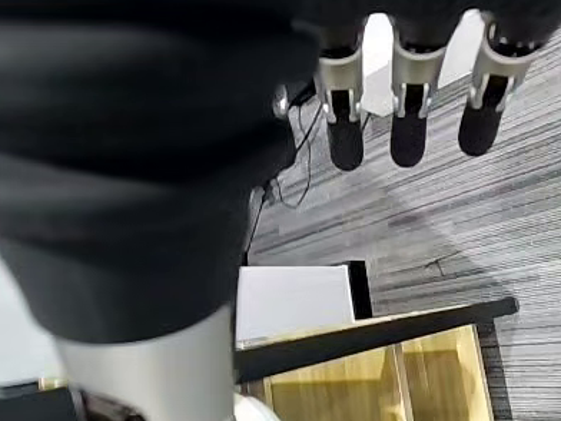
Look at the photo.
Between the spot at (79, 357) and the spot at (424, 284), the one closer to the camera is the spot at (79, 357).
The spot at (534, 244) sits 601 mm from the camera.
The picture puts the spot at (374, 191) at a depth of 810 mm.
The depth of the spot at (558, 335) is 567 mm.
